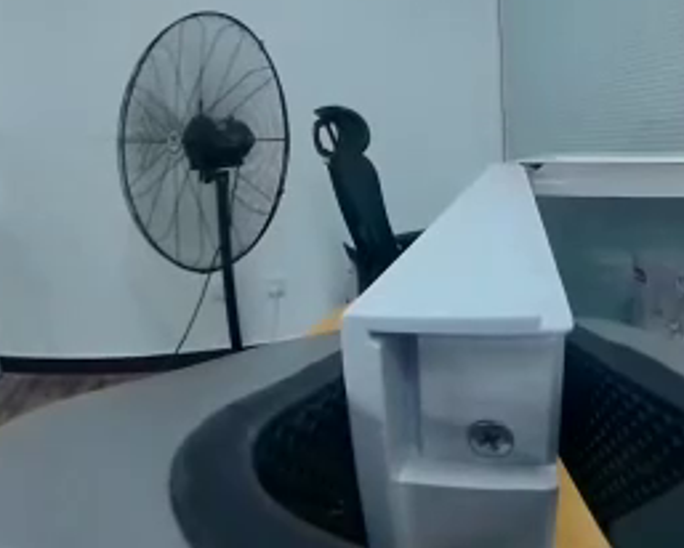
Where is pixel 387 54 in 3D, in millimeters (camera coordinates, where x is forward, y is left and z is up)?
(1761, -175, 1046)

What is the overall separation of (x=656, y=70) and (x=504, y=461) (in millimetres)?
1361

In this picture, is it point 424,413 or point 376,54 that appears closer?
point 424,413

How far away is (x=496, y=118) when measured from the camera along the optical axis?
1.771 m

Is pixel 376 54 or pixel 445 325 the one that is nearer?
pixel 445 325

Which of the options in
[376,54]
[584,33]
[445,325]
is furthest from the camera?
[376,54]

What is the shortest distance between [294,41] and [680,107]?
1.641m

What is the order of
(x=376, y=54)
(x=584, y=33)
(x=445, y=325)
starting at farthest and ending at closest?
(x=376, y=54)
(x=584, y=33)
(x=445, y=325)

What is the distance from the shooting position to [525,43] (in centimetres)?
144.4

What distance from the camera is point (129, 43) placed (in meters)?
1.598

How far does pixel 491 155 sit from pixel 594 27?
86.9cm

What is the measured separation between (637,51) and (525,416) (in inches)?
55.67

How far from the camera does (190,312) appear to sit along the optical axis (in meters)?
1.974

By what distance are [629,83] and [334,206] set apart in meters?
1.383

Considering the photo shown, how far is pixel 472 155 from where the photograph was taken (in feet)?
6.352

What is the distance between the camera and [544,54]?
134.9cm

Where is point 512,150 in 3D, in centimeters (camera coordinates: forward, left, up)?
(170.6, -78.2, 55.1)

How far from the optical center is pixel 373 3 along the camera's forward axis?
168.7cm

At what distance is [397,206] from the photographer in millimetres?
1965

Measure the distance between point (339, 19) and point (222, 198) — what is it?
1067 millimetres

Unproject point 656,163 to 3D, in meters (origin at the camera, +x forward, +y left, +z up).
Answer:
(0.281, -0.278, 0.082)

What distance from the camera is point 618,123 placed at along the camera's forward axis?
3.554 feet
